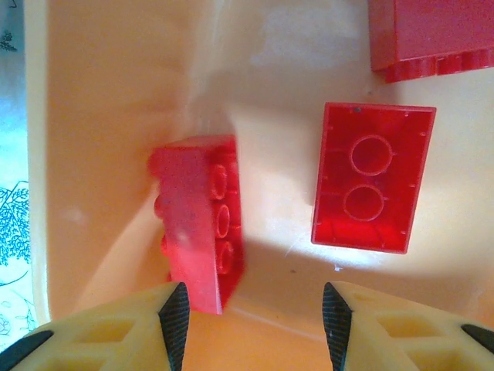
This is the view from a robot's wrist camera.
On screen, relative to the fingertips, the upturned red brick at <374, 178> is higher.
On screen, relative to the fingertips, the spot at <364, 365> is lower.
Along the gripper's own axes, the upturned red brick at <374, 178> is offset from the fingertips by 3.8 cm right, 3.3 cm up and 1.7 cm forward.
